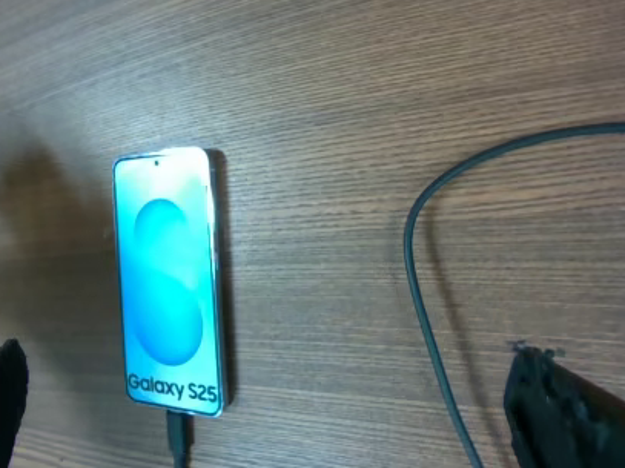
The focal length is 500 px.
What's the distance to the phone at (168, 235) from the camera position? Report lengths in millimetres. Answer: ~278 millimetres.
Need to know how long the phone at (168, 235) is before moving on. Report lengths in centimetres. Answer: ~14.5 centimetres.
